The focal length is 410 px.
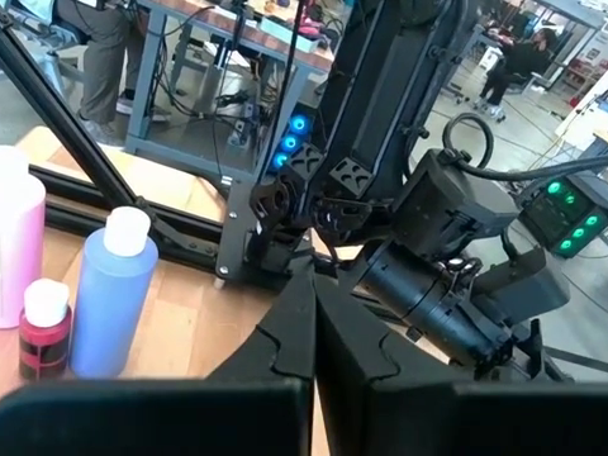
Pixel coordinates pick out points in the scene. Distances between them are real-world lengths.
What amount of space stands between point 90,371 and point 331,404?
0.32 m

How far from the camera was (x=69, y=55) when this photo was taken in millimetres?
1935

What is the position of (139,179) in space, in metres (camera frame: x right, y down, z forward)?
(-0.232, -0.069, 0.564)

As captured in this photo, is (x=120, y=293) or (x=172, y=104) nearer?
(x=120, y=293)

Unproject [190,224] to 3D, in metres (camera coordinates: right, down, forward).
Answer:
(-0.143, -0.004, 0.507)

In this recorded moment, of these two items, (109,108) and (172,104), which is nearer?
(109,108)

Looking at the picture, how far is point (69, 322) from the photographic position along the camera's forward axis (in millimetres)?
290

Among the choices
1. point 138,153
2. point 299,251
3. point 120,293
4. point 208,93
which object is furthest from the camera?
point 208,93

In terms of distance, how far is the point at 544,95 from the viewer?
4.87m

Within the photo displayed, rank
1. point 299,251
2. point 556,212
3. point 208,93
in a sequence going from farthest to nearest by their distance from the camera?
point 556,212 > point 208,93 > point 299,251

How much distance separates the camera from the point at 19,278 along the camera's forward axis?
305 millimetres

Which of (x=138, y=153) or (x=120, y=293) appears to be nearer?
(x=120, y=293)

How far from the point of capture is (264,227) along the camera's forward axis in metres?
0.46

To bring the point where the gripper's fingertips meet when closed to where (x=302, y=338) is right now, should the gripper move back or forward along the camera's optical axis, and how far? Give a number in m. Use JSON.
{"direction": "back", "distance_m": 0.038}

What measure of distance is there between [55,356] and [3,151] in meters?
0.15

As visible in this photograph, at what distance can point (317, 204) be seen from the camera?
1.281 ft

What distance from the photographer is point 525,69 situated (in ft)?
15.91

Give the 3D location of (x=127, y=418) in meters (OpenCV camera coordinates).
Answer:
(-0.015, 0.016, 0.033)

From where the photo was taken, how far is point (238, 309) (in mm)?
461

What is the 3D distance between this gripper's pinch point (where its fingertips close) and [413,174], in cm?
24.5

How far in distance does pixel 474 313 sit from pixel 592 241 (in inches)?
150.90

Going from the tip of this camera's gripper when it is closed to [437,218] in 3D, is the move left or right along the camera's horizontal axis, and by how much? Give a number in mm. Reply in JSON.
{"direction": "right", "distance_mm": 94}

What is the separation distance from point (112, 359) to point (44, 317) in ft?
0.25

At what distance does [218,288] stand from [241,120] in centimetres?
190.2

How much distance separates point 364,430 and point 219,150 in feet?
6.55

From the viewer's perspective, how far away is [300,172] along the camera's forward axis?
1.312ft

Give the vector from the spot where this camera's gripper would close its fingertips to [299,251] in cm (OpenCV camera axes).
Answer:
(-0.9, 1.1, 39.4)
